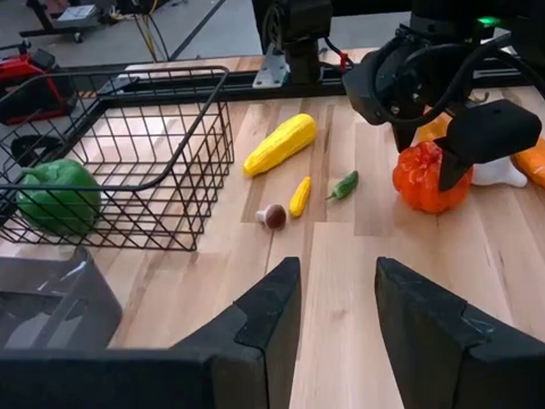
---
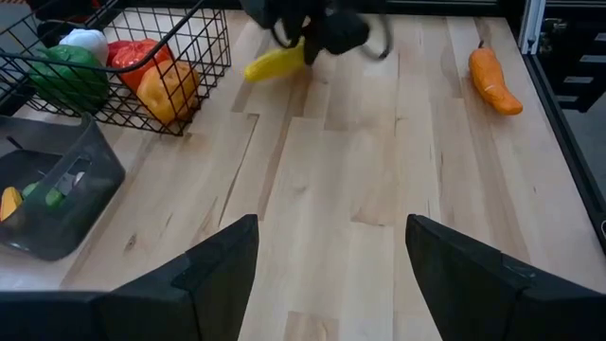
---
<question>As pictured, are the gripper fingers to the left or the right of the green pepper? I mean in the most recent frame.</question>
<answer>right</answer>
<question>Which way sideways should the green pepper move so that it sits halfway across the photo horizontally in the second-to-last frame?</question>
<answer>right</answer>
